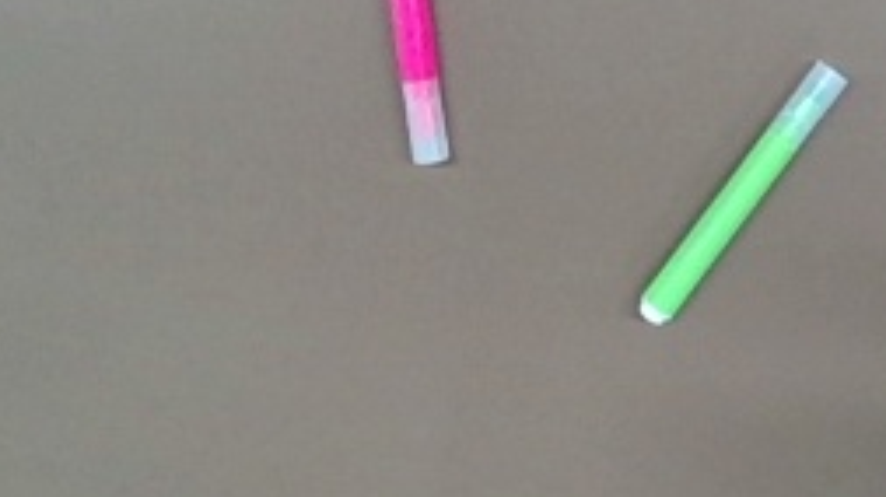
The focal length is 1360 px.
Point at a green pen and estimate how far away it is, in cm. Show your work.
Position in the image: (793, 127)
Edges: (647, 320), (832, 70)
Apparent size = √((832 - 647)² + (320 - 70)²) = 311 px
Physical size ≈ 13.2 cm
Distance = focal length × physical size / apparent size = 1360 × 13.2 / 311 = 57.7 cm
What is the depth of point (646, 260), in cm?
58.6
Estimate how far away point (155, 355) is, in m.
0.60
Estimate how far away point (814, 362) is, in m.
0.59
